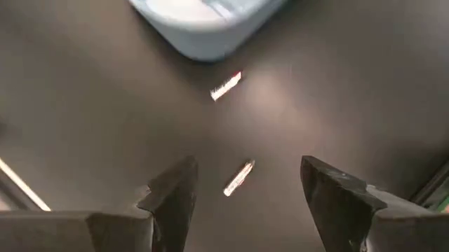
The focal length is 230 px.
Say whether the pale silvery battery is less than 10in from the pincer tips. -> yes
